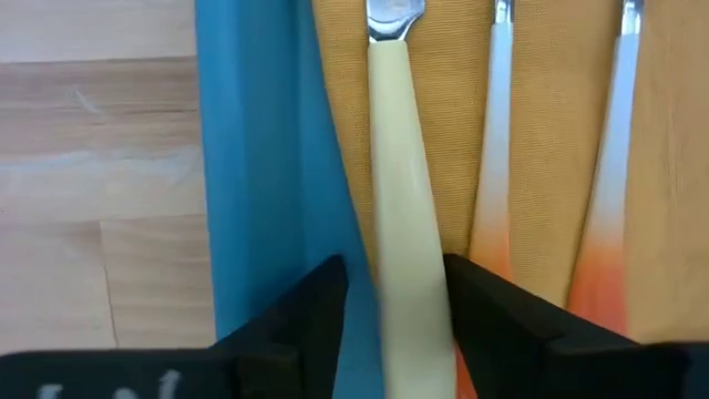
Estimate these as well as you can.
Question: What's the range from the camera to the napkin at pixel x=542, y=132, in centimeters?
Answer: 9.3 centimeters.

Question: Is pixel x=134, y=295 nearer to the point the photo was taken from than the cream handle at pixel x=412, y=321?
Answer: No.

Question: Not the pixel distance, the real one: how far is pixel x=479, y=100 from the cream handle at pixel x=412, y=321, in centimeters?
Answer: 5.9 centimeters.

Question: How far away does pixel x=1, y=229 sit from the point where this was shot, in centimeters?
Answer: 10.3 centimeters.

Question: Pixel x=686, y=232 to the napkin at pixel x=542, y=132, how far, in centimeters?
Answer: 5.4 centimeters.

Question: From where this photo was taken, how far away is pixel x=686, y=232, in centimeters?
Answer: 10.2 centimeters.

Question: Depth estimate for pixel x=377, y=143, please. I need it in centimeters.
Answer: 8.7 centimeters.

